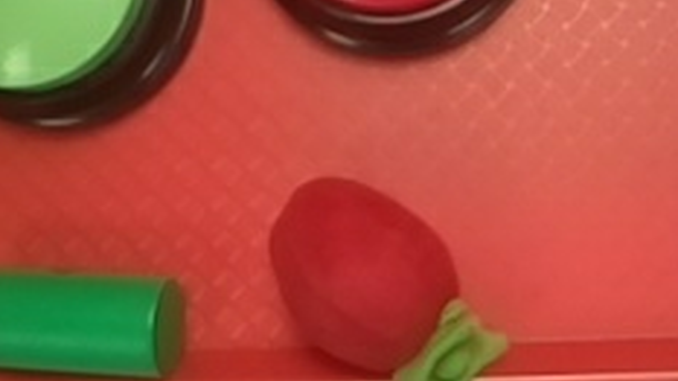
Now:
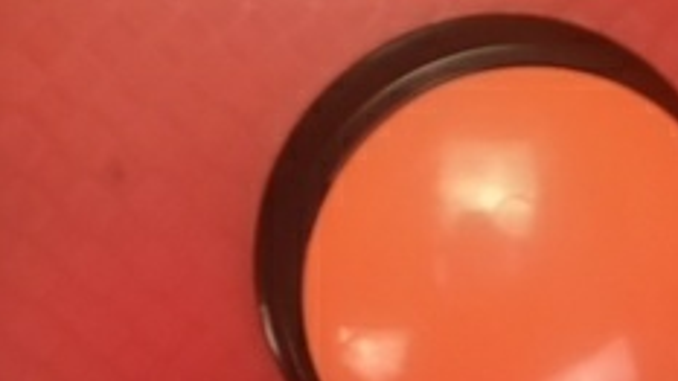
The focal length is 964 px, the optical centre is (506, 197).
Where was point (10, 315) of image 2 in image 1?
[669, 222]
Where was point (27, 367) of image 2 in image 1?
[677, 255]
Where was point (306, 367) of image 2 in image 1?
out of view
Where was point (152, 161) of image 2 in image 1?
out of view
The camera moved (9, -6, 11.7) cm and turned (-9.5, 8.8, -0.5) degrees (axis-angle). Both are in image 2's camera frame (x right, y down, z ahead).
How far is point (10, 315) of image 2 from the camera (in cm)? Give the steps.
Match in image 1: (669, 222)
Lens distortion: too large to triangulate
Estimated depth ~ 16.4 cm
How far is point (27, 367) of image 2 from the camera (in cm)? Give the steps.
Match in image 1: (677, 255)
Lens distortion: too large to triangulate
Estimated depth ~ 16.6 cm
